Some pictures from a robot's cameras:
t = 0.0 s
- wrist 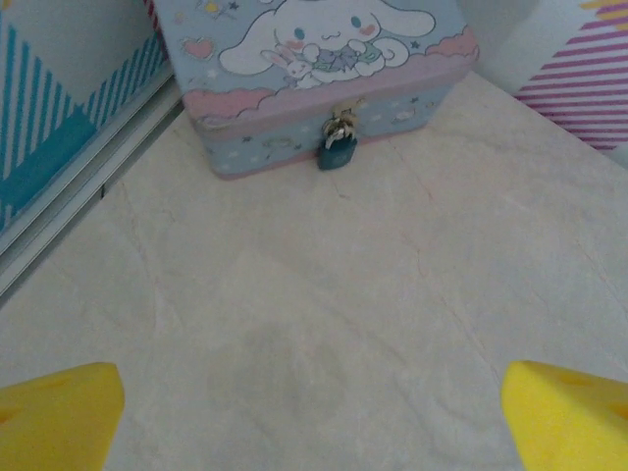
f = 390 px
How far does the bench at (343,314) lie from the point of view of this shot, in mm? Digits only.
254
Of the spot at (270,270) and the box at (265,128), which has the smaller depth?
box at (265,128)
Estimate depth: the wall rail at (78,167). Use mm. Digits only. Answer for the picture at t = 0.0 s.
296
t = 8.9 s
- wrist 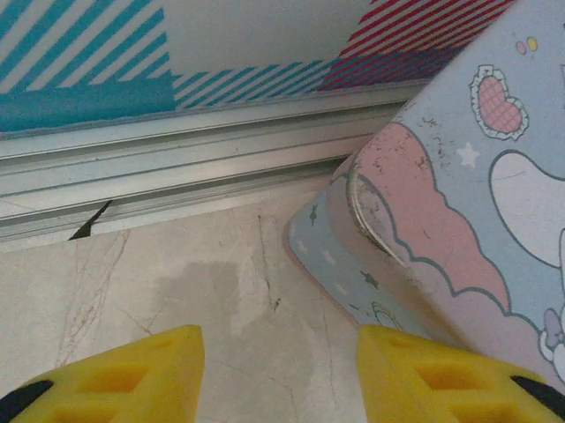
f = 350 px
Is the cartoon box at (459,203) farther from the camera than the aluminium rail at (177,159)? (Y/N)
N
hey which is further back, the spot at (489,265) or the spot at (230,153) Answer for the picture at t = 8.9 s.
spot at (230,153)
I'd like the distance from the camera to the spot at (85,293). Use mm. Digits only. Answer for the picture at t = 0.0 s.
242
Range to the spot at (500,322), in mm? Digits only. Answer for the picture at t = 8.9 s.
71
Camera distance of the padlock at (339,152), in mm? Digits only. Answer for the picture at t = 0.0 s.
255
